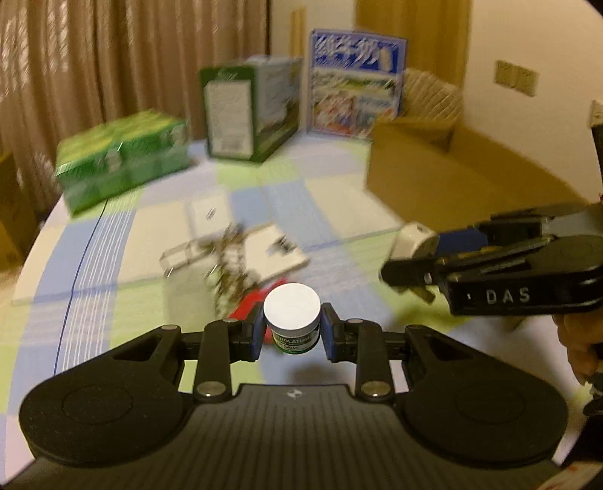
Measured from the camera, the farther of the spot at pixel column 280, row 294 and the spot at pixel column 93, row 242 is the spot at pixel column 93, row 242.
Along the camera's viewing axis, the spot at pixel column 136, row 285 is 0.294 m out.
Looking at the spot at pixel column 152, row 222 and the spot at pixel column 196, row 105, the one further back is the spot at pixel column 196, row 105.
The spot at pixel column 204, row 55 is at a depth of 1.122 m.
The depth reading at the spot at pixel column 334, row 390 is 0.061 m.
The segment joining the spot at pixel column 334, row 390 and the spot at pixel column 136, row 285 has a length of 0.306 m.
